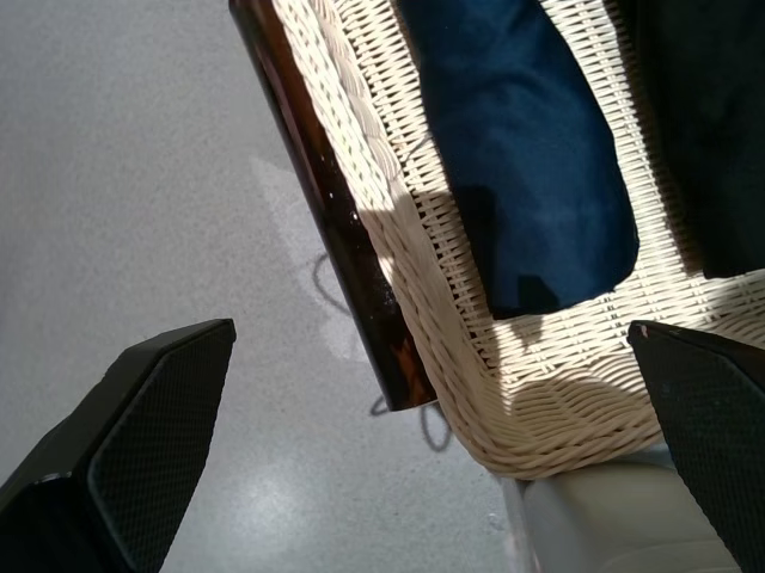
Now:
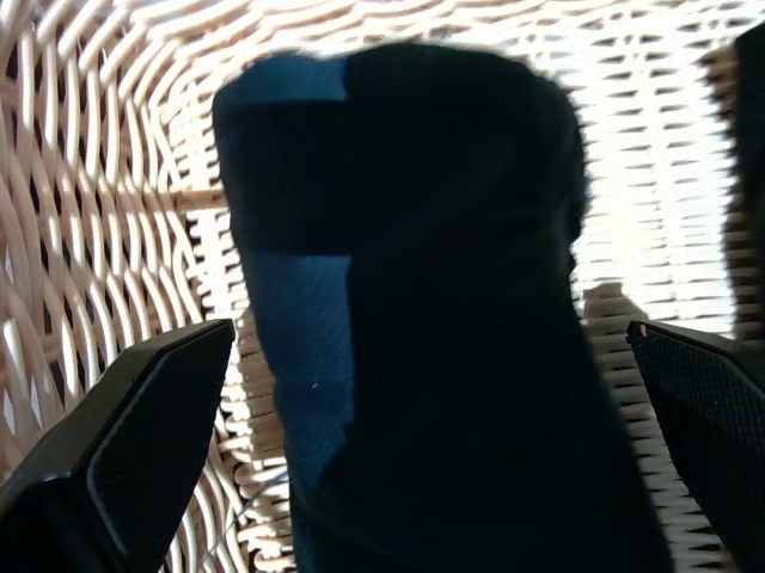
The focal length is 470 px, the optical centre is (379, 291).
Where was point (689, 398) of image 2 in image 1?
on the gripper
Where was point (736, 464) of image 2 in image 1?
on the gripper
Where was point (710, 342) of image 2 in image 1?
on the gripper
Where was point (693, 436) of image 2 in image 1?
on the gripper
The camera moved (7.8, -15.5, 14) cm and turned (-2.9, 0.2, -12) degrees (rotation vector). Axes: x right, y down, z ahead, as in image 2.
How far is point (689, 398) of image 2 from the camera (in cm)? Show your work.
In image 1: it moves with the camera, so can't triangulate
Depth by eye ≈ 8.0 cm
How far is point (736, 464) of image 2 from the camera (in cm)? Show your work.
In image 1: it moves with the camera, so can't triangulate
Depth by eye ≈ 7.0 cm
